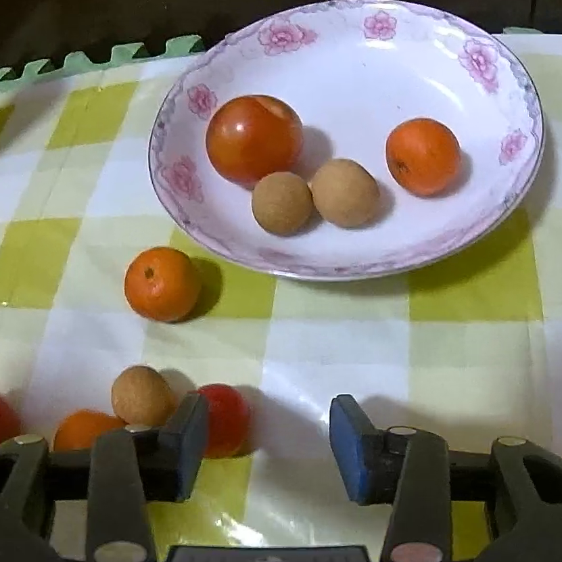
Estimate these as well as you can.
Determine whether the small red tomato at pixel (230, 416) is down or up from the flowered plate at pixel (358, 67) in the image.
Down
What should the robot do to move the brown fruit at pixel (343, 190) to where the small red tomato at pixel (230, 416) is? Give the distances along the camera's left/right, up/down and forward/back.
Left: 4.4 cm, down: 8.5 cm, back: 2.3 cm
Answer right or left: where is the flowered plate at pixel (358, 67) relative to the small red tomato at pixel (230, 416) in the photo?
Right
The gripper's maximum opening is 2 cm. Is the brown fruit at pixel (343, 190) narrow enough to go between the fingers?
No
